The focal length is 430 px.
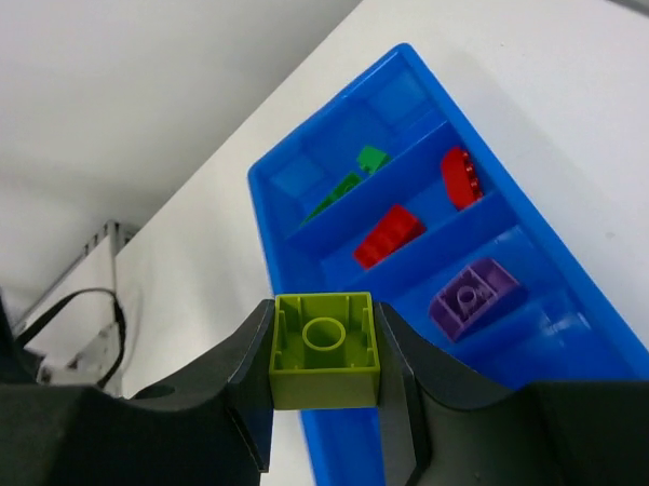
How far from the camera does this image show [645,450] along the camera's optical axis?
3.0 cm

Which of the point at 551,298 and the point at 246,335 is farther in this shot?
the point at 551,298

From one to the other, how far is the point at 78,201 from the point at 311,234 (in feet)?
1.820

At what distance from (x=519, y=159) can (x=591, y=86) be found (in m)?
0.080

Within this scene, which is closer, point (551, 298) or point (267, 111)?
point (551, 298)

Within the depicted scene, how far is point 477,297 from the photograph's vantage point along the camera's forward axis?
0.289 metres

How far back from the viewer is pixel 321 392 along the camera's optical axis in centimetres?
11.8

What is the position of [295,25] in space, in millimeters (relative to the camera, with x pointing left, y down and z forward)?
(45, -340, 665)

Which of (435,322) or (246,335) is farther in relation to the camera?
(435,322)

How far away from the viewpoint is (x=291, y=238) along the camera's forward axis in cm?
39.9

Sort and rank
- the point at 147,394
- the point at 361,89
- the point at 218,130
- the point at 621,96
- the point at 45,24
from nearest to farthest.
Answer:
the point at 147,394
the point at 621,96
the point at 361,89
the point at 45,24
the point at 218,130

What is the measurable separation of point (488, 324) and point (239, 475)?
254mm

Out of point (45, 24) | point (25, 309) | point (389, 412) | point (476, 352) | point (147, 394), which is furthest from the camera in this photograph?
point (25, 309)

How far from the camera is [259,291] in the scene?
0.488m

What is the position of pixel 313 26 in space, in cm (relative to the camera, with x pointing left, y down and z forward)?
(1.7, -34.3, 67.5)

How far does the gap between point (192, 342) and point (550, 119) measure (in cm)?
45.4

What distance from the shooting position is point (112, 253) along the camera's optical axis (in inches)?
29.32

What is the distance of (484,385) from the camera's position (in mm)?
75

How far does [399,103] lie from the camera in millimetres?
418

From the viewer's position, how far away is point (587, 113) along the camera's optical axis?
13.32 inches

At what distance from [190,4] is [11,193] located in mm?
430

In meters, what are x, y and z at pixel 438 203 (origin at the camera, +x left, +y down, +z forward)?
(-0.104, -0.036, 0.384)

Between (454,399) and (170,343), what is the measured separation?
54.3 cm
